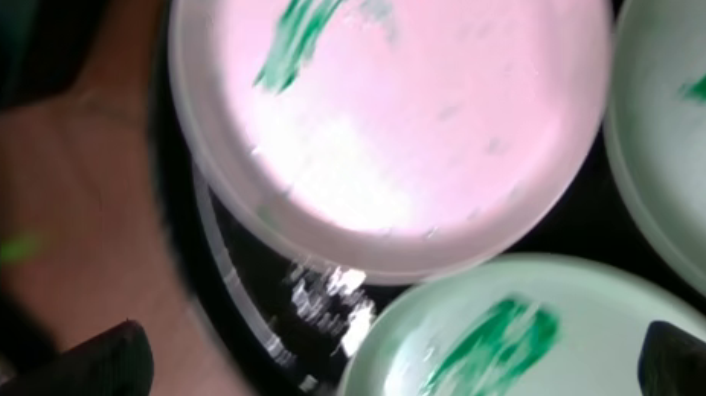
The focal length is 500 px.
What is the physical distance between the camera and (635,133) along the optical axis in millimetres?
179

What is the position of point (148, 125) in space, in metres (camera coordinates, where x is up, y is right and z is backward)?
(0.037, -0.102, -0.255)

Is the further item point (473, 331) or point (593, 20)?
point (473, 331)

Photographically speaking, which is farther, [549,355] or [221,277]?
[221,277]

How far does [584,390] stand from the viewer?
0.217m

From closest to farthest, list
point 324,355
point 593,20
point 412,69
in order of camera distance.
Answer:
point 593,20 → point 412,69 → point 324,355

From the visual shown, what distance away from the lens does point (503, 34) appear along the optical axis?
19.4cm

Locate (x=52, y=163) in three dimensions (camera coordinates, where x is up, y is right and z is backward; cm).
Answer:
(2.1, -18.1, -31.1)

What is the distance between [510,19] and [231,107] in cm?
13.7

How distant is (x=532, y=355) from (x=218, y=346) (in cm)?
17.3

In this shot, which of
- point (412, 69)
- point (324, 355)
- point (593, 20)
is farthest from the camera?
point (324, 355)

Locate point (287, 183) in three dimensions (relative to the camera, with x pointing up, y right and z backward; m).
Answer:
(0.007, -0.032, -0.249)

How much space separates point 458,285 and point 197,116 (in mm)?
147

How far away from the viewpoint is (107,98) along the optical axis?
0.926ft

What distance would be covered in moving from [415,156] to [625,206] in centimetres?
8.9

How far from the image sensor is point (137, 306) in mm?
319

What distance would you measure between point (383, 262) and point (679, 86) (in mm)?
142

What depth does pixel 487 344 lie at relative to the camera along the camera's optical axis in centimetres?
22.8

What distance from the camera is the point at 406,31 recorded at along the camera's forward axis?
8.19 inches

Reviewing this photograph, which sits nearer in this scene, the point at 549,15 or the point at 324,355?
the point at 549,15

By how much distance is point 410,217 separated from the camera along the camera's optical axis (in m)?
0.230

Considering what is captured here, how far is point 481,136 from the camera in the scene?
0.682 ft

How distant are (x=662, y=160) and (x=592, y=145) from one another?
2.6cm
